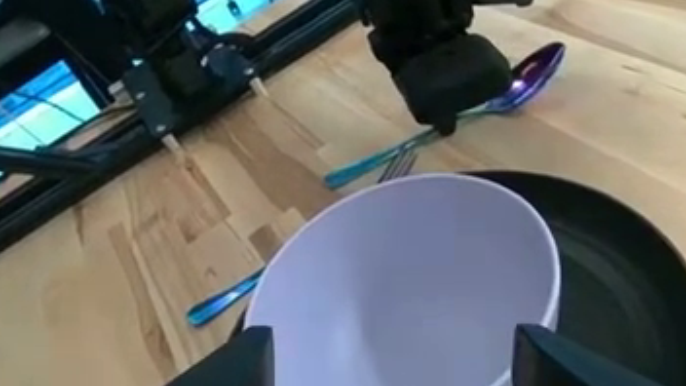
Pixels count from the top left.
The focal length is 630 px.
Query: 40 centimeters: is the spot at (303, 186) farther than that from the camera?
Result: yes
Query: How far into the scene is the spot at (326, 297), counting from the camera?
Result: about 35.1 centimeters
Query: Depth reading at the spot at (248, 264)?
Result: about 48.7 centimeters
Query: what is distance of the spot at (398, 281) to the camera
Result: about 36.0 centimeters
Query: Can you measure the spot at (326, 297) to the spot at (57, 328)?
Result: about 28.8 centimeters
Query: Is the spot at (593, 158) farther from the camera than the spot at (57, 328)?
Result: no
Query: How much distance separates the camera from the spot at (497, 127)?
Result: about 49.5 centimeters
